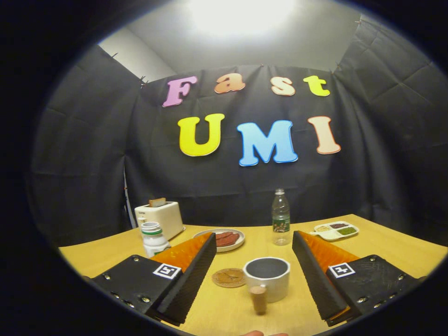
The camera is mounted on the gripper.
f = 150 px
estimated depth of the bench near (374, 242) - 0.23m
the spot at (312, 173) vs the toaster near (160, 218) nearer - the toaster near (160, 218)
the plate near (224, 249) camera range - 0.44m
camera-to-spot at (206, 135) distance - 0.96m
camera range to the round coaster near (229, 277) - 0.27m
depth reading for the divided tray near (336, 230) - 0.41m
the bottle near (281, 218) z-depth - 0.46m
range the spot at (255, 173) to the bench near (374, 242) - 0.72m
